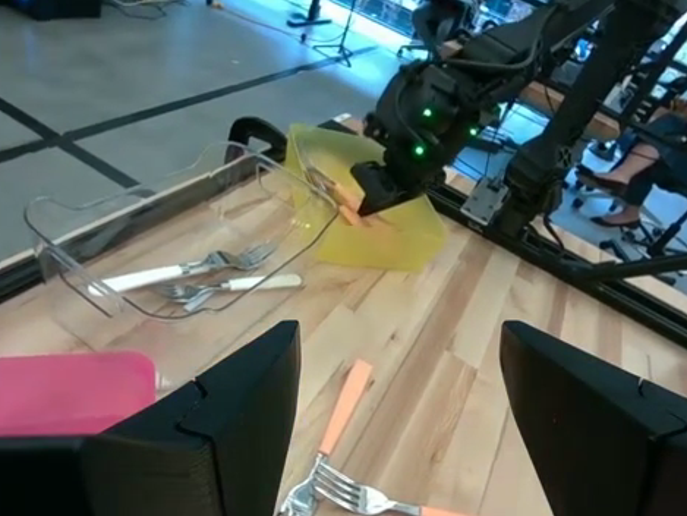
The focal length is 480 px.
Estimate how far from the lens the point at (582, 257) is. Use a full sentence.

The point at (582, 257) appears at a camera distance of 82.7 cm.

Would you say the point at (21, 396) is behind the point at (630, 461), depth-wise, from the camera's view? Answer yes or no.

yes

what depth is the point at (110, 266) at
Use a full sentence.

The camera is separated from the point at (110, 266) by 49.3 cm.

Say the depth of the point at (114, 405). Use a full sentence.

From the lens, the point at (114, 405) is about 37.3 cm away.

